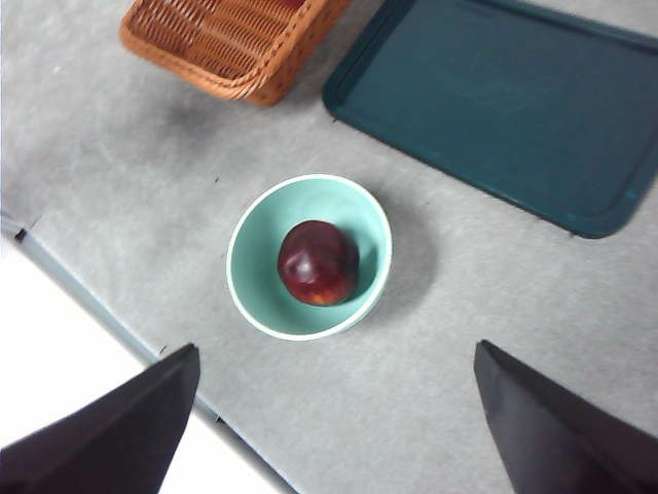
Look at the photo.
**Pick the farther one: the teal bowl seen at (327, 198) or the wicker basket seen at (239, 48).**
wicker basket

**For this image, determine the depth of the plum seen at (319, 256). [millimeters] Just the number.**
317

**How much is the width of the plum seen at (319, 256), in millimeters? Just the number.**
58

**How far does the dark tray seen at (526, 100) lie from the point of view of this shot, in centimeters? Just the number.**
36.1

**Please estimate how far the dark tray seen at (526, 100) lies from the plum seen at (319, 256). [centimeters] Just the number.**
20.5

